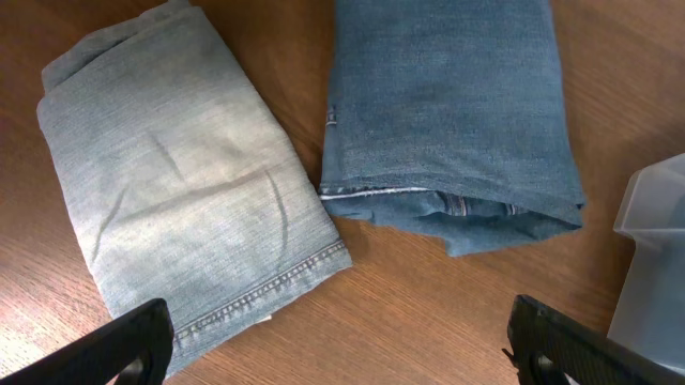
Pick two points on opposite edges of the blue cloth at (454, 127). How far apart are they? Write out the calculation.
Physical size ≈ 18.1 cm
Edges: (326, 127), (565, 127)
Apparent size = 565 − 326 = 239 px
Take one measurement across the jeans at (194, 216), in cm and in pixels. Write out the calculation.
Physical size ≈ 24.0 cm
Edges: (97, 31), (251, 324)
Apparent size = √((251 − 97)² + (324 − 31)²) = 331 px
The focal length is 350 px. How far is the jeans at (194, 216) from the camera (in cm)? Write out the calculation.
Distance = focal length × physical size ÷ apparent size = 350 × 24.0 ÷ 331 = 25.4 cm
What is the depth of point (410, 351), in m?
0.28
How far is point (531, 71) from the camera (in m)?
0.26
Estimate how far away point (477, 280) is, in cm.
28.9
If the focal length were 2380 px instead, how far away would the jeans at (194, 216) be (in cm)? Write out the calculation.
Distance = focal length × physical size ÷ apparent size = 2380 × 24.0 ÷ 331 = 172.6 cm
